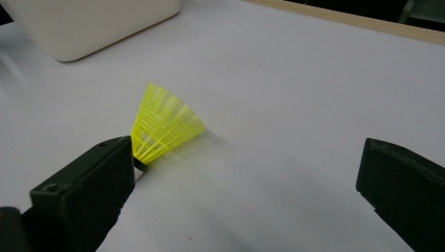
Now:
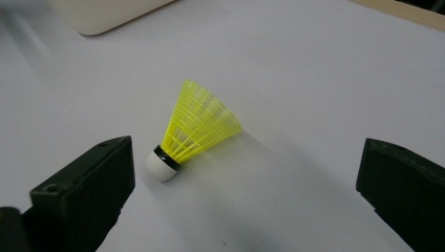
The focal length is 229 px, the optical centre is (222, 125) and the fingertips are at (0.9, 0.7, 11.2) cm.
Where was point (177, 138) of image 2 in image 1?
[141, 138]
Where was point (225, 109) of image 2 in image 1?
[184, 106]
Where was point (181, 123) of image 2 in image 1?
[142, 123]
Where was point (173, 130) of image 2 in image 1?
[136, 131]
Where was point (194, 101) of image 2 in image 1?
[154, 100]
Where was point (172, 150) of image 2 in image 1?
[136, 150]
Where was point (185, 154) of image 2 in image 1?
[149, 154]
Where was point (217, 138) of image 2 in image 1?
[181, 137]
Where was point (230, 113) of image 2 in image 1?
[190, 110]
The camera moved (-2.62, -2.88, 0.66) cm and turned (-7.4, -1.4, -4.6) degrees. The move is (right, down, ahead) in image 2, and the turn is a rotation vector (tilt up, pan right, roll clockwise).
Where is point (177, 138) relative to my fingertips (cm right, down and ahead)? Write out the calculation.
Same point in image 1: (141, 138)
Lens distortion: small
Without the rotation = (141, 138) rotated by (7.4, 1.4, 4.6) degrees = (147, 102)
Disparity in y = 102 - 138 = -36 px
Pixels from centre = 102 - 125 = -23 px
Depth = (focal length * move down - pixels from centre * move ahead) / disparity = (229 * (-2.88) - (-23) * 0.66) / (-36) = (-659.52 - (-15.18)) / (-36) = -644.34 / (-36) = 17.9 cm
Right of the camera = (x - centre x) * depth / focal length = (177 - 222) * 17.9 / 229 = -3.5 cm
Down from the camera = (y - centre y) * depth / focal length = (138 - 125) * 17.9 / 229 = 1.0 cm
From the fingertips = (right, down, depth) - fingertips = (-3.5, 1.0, 17.9) - (0.9, 0.7, 11.2) = (-4.4, 0.3, 6.7) cm
If I closed now, would that point be between the fingertips? no
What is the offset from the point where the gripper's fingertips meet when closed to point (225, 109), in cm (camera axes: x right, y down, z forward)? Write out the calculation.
Same point in image 1: (184, 106)
Lens distortion: small
Without the rotation = (184, 106) rotated by (7.4, 1.4, 4.6) degrees = (192, 73)
Disparity in y = 73 - 109 = -36 px
Pixels from centre = 73 - 125 = -52 px
Depth = (focal length * move down - pixels from centre * move ahead) / disparity = (229 * (-2.88) - (-52) * 0.66) / (-36) = (-659.52 - (-34.32)) / (-36) = -625.2 / (-36) = 17.4 cm
Right of the camera = (x - centre x) * depth / focal length = (225 - 222) * 17.4 / 229 = 0.2 cm
Down from the camera = (y - centre y) * depth / focal length = (109 - 125) * 17.4 / 229 = -1.2 cm
From the fingertips = (right, down, depth) - fingertips = (0.2, -1.2, 17.4) - (0.9, 0.7, 11.2) = (-0.7, -1.9, 6.2) cm
If I closed now, would that point be between the fingertips? no
